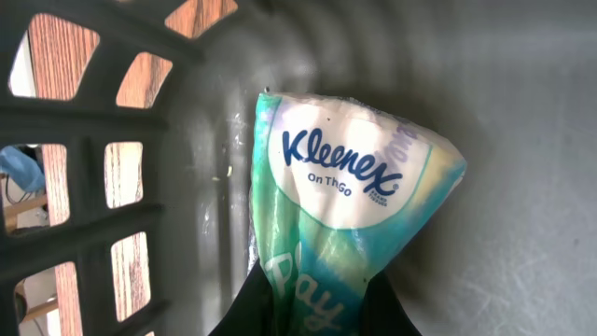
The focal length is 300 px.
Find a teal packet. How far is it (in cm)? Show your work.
Location: (357, 173)
Edge pixels: (252, 212), (426, 221)
Apparent size = sqrt((426 - 252)**2 + (221 - 212)**2) = 174 px
Physical size ~ 3.9 cm
Depth = focal length * physical size / apparent size = 300 * 3.9 / 174 = 6.7 cm
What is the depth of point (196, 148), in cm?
10.7
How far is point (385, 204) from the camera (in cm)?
6.4
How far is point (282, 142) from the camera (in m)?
0.068
